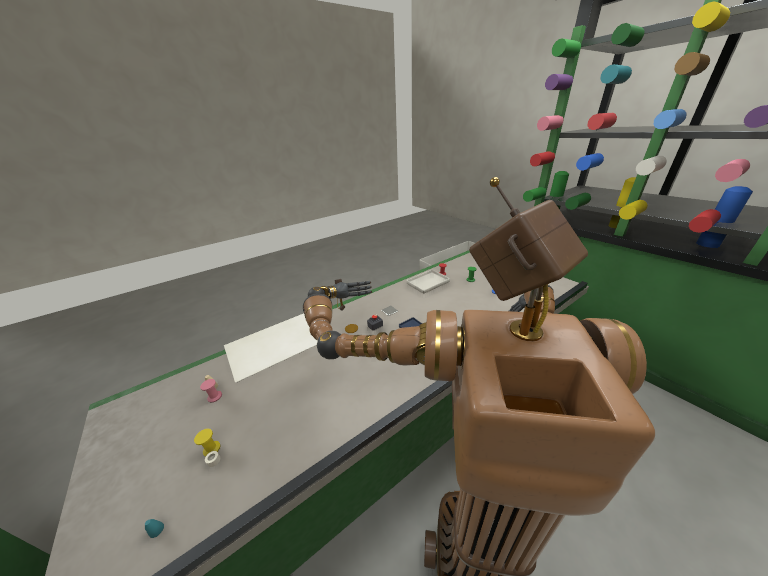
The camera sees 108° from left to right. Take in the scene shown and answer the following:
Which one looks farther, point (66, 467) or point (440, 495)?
point (66, 467)

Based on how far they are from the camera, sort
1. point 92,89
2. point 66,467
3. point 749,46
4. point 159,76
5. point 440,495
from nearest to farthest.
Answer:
1. point 440,495
2. point 66,467
3. point 749,46
4. point 92,89
5. point 159,76

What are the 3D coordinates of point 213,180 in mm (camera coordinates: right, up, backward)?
(-3383, 2133, -5496)

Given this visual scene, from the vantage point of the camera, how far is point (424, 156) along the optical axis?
263.02 inches

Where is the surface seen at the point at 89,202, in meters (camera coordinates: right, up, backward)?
(-4.927, 1.430, -4.634)

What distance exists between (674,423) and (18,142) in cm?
827.5

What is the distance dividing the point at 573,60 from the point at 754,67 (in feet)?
7.780

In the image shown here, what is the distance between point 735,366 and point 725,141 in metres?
2.743

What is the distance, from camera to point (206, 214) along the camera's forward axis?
18.542ft

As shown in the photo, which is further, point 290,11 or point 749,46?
point 290,11

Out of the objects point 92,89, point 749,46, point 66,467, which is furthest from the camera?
point 92,89

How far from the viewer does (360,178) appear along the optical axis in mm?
7313

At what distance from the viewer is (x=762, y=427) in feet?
6.242

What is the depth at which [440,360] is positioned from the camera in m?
0.728

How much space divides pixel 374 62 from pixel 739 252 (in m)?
7.184

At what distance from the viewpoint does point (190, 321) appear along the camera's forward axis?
351.6 cm

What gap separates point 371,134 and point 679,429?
7.430 metres

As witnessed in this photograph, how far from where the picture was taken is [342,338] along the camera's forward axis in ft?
3.006

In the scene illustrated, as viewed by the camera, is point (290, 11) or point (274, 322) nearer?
point (274, 322)

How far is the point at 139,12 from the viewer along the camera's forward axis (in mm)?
4161

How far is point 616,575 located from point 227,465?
1.983 m

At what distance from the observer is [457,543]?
3.164 feet

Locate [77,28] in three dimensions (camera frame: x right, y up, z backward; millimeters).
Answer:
(-4319, 3657, -3904)
